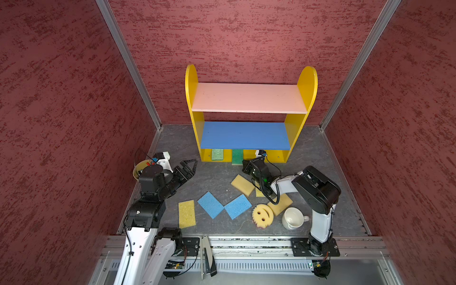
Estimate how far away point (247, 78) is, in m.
0.986
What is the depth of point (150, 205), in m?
0.478
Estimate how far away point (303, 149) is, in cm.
111.2
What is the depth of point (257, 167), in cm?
73.2
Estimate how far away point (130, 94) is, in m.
0.954
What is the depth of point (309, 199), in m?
0.540
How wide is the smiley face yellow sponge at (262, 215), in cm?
10.6
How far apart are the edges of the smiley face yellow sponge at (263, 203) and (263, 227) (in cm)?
10.9
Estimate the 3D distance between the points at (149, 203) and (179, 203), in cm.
40.5
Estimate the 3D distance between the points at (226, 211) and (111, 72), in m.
0.851
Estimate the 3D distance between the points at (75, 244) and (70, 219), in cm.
9.9
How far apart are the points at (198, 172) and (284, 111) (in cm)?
58.0
